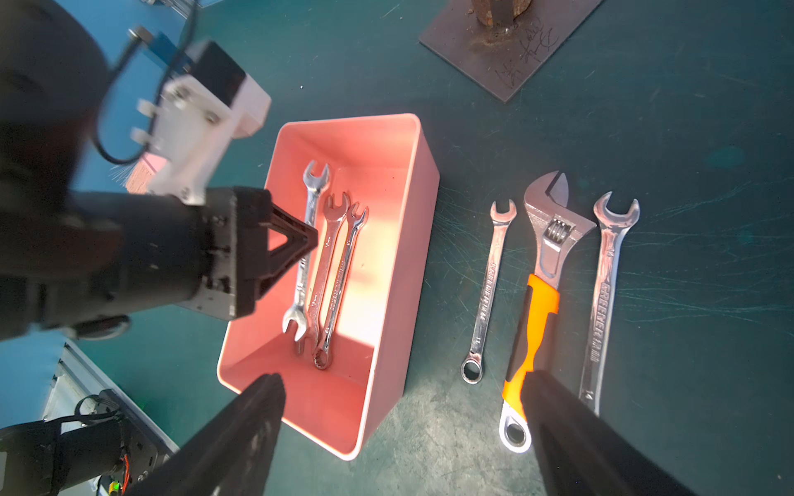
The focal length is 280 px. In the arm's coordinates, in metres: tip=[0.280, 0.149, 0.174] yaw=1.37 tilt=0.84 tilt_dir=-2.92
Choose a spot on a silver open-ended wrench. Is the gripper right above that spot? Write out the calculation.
Silver open-ended wrench: pixel (472, 364)
Spot straight below the gripper: (476, 355)
Offset right in the image: about -0.004 m
Offset up in the image: about -0.007 m
Image right, in the arm's axes = (cos(yaw), sin(yaw)) = (cos(1.37), sin(1.37)) = (0.199, 0.980)
Image up, in the arm's axes = (-sin(yaw), cos(yaw)) = (-0.980, 0.199)
Move = offset right * image right + offset up * image up = -0.004 * (0.199, 0.980) + (-0.007) * (-0.980, 0.199) = (0.006, -0.005) m
New position = tip + move = (0.280, 0.149) + (0.006, -0.005) = (0.286, 0.144) m
Length of the move = sqrt(0.006^2 + (-0.005)^2) = 0.008 m
Lined up (within 0.02 m)? 0.008 < 0.02, so yes
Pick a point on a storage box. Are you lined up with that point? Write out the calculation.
Storage box: pixel (376, 152)
Spot straight below the gripper: (476, 355)
Offset right in the image: about -0.080 m
Offset up in the image: about 0.181 m
Image right, in the arm's axes = (cos(yaw), sin(yaw)) = (cos(1.37), sin(1.37)) = (0.199, 0.980)
Image up, in the arm's axes = (-sin(yaw), cos(yaw)) = (-0.980, 0.199)
Move = offset right * image right + offset up * image up = -0.080 * (0.199, 0.980) + 0.181 * (-0.980, 0.199) = (-0.193, -0.042) m
New position = tip + move = (0.280, 0.149) + (-0.193, -0.042) = (0.087, 0.107) m
Length of the move = sqrt((-0.193)^2 + (-0.042)^2) = 0.198 m
Lined up (within 0.02 m)? 0.198 >= 0.02, so no
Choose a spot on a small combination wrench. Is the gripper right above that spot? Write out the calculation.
Small combination wrench: pixel (354, 221)
Spot straight below the gripper: (476, 355)
Offset right in the image: about -0.126 m
Offset up in the image: about 0.129 m
Image right, in the arm's axes = (cos(yaw), sin(yaw)) = (cos(1.37), sin(1.37)) = (0.199, 0.980)
Image up, in the arm's axes = (-sin(yaw), cos(yaw)) = (-0.980, 0.199)
Move = offset right * image right + offset up * image up = -0.126 * (0.199, 0.980) + 0.129 * (-0.980, 0.199) = (-0.151, -0.098) m
New position = tip + move = (0.280, 0.149) + (-0.151, -0.098) = (0.129, 0.051) m
Length of the move = sqrt((-0.151)^2 + (-0.098)^2) = 0.180 m
Lined up (within 0.02 m)? 0.180 >= 0.02, so no
